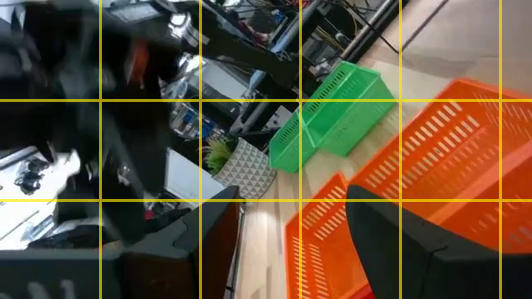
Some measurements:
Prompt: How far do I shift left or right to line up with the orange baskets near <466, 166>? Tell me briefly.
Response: 187 mm right or so.

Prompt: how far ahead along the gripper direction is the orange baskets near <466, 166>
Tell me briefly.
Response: Around 153 mm forward.

